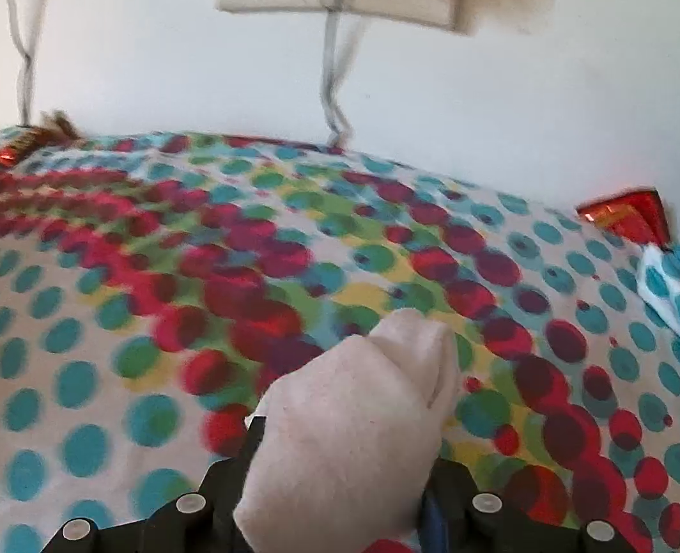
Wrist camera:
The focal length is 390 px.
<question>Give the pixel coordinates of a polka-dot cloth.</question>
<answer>(84, 406)</answer>
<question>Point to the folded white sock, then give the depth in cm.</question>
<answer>(353, 438), 8 centimeters</answer>
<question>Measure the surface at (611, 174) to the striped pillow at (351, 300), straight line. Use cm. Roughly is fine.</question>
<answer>This photo doesn't show any striped pillow.</answer>
